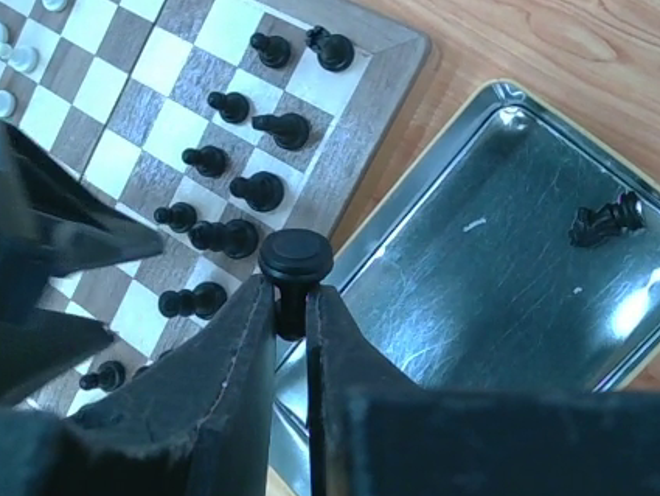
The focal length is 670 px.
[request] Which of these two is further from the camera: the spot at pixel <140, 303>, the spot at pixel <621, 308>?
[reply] spot at pixel <140, 303>
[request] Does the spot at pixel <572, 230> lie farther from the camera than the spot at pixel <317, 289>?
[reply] Yes
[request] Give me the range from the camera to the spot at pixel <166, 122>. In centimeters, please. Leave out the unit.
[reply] 34.5
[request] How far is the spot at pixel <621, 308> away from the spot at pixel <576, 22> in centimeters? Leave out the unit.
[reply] 12.9
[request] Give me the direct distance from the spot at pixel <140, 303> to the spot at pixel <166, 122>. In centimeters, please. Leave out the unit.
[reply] 9.6
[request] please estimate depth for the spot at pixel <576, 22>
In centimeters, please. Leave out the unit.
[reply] 29.9
